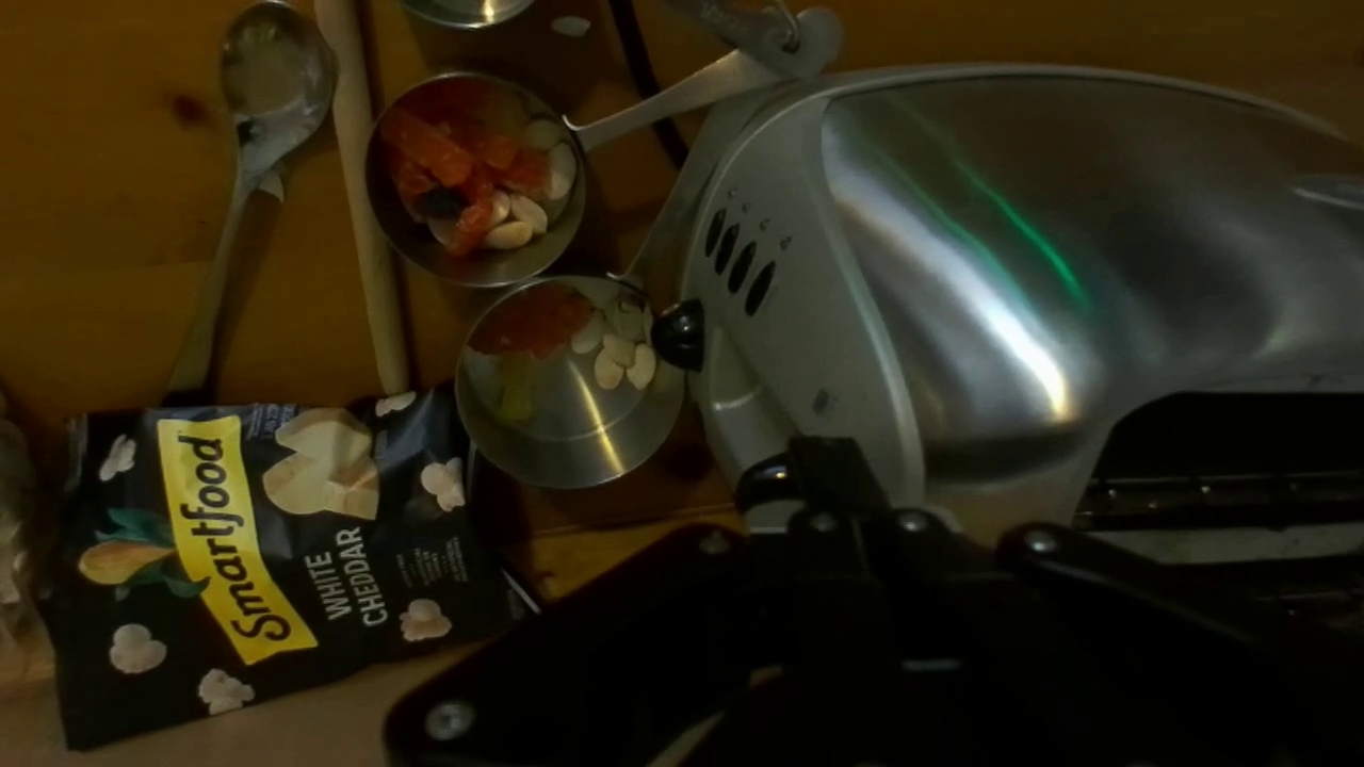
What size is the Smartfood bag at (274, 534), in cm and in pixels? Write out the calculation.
Physical span ≈ 15.4 cm
Edges: (50, 591), (465, 486)
Span in the image = √((465 − 50)² + (591 − 486)²) = 428 px
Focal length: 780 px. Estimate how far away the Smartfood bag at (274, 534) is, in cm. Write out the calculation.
Depth = focal length × physical span / span in the image = 780 × 15.4 / 428 = 28.1 cm
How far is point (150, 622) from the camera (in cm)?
28.8
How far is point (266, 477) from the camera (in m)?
0.291
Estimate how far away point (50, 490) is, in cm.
31.2
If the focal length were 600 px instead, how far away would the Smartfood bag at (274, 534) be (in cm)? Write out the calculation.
Depth = focal length × physical span / span in the image = 600 × 15.4 / 428 = 21.6 cm
